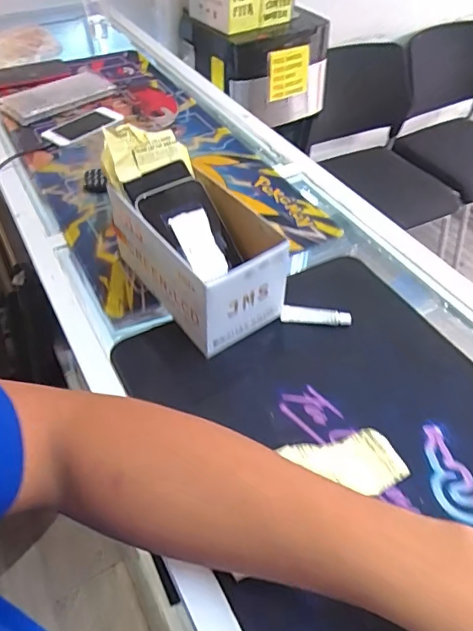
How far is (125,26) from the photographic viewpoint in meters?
1.045

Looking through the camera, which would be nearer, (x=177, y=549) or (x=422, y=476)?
(x=177, y=549)

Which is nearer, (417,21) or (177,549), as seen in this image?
(177,549)

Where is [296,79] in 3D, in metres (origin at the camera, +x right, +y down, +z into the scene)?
(0.148, -0.588, 1.248)

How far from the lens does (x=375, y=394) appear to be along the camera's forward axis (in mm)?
444

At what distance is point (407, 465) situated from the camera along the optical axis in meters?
0.396

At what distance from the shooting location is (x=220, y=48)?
1170 millimetres

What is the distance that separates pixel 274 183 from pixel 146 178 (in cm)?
24.5

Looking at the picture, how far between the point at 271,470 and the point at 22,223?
47.4cm

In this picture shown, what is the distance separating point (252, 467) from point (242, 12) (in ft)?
3.927

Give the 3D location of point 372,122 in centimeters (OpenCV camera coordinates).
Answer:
(54.5, -77.8, 202.1)

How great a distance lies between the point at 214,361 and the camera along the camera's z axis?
46.4cm

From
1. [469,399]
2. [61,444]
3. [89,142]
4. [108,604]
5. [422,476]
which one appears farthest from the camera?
[108,604]

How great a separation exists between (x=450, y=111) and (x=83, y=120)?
1960 mm

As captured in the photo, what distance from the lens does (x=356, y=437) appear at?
41.1 centimetres

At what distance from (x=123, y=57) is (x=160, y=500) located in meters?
0.922

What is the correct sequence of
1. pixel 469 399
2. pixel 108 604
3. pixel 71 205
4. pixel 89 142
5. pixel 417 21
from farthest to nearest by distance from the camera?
pixel 417 21 → pixel 108 604 → pixel 89 142 → pixel 71 205 → pixel 469 399

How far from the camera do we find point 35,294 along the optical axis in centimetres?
107.7

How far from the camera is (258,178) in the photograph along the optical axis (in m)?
0.670

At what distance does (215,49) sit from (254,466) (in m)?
1.155

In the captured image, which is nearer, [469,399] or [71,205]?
[469,399]

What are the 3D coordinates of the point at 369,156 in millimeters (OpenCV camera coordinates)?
(538, -643, 2035)

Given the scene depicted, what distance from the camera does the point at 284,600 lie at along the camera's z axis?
327mm
